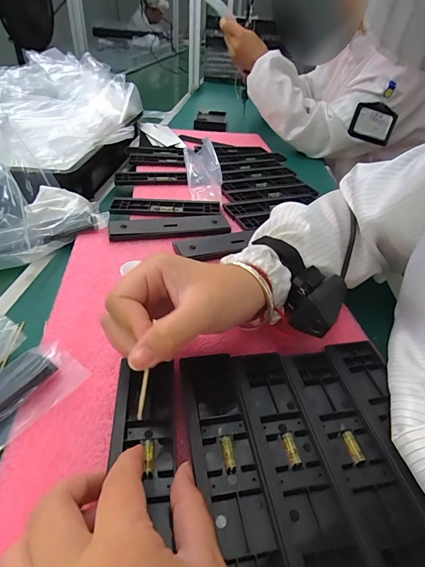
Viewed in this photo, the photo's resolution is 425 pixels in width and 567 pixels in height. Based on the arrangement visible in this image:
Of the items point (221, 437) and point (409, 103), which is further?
point (409, 103)

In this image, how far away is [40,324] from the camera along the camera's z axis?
34.1 centimetres

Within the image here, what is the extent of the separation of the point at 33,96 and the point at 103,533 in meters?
0.742

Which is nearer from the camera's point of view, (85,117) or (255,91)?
(85,117)

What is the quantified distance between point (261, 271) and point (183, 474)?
155 millimetres

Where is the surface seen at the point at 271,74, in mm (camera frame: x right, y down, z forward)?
(137, -483, 790)

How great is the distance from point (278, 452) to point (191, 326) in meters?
0.105

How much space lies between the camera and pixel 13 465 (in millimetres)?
215

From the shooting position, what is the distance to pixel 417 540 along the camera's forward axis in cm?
18.7

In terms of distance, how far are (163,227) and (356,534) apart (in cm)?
37.0

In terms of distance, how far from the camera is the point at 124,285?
229mm

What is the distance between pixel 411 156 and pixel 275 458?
302 millimetres

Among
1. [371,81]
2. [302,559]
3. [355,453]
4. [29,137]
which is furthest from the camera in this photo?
[371,81]

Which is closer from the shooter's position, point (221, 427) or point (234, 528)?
point (234, 528)

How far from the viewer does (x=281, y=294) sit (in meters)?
0.287

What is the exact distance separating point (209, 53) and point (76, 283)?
1.646 m

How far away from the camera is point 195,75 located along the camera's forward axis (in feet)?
4.437

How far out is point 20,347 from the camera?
0.948 feet

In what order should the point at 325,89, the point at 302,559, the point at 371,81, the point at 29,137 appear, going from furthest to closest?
the point at 325,89 > the point at 371,81 > the point at 29,137 > the point at 302,559

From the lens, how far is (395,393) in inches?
9.57

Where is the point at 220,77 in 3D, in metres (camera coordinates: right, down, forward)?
(0.040, -0.977, 1.619)

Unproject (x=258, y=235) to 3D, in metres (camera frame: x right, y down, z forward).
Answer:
(0.047, -0.049, 0.350)

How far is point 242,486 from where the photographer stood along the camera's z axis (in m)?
0.210
